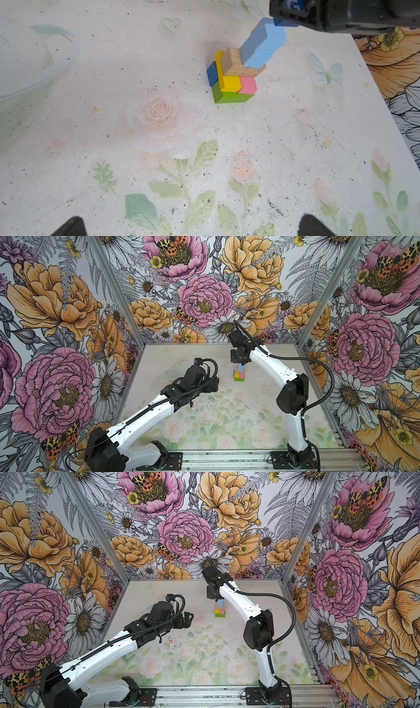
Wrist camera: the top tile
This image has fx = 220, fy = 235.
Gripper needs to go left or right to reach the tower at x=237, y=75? right
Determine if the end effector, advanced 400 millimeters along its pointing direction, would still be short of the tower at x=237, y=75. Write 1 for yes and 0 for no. 0
